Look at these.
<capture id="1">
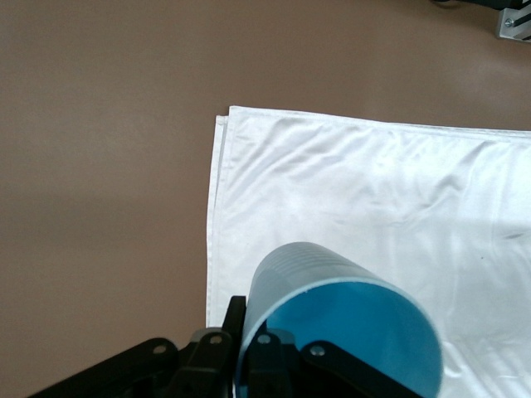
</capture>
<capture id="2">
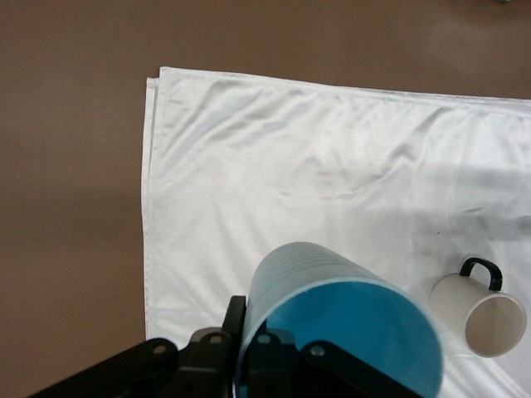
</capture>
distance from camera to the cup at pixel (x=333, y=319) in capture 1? approx. 19.6 cm
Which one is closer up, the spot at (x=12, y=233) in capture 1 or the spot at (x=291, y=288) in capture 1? the spot at (x=291, y=288) in capture 1
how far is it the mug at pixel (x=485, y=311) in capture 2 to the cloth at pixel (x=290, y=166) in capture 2 approx. 36.2 cm
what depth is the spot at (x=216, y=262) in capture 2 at approx. 46.8 cm
